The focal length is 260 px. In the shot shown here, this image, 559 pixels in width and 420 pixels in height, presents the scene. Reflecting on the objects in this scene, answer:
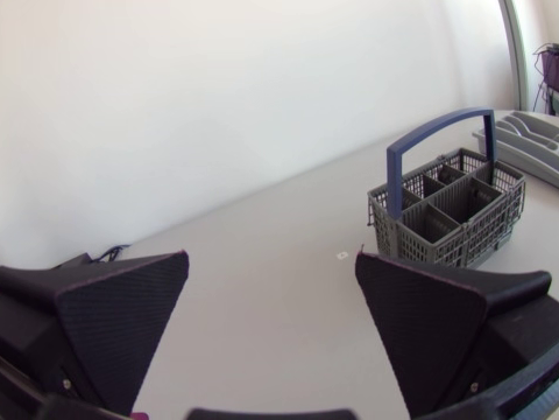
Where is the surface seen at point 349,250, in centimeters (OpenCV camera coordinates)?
(12.6, 7.3, 45.7)

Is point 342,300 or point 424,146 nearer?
point 342,300

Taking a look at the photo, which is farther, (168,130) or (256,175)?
(256,175)

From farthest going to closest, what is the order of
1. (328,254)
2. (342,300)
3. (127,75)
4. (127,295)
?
(127,75), (328,254), (342,300), (127,295)

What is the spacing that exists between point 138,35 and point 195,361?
742 millimetres

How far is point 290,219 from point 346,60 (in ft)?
1.64

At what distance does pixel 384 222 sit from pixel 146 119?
0.62 metres

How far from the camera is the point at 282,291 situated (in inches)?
16.79

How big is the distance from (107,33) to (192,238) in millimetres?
616

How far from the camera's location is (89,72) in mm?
506

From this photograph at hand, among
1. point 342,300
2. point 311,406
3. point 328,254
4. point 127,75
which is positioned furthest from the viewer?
point 127,75

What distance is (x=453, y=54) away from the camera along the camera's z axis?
74.0 centimetres

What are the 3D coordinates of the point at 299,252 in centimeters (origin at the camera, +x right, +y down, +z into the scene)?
(3.9, 8.1, 49.5)

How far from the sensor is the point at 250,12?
1.821 ft

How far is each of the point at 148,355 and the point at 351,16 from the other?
0.87 m

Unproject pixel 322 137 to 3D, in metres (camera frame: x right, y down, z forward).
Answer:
(0.128, -0.216, 0.761)

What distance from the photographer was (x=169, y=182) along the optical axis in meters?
0.70

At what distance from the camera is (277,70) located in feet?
2.12

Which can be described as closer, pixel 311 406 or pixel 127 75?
pixel 311 406

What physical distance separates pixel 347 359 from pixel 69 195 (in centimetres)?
83.8

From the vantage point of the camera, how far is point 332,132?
2.500 feet

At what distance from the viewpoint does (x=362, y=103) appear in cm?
74.6

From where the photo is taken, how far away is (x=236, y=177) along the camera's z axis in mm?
749
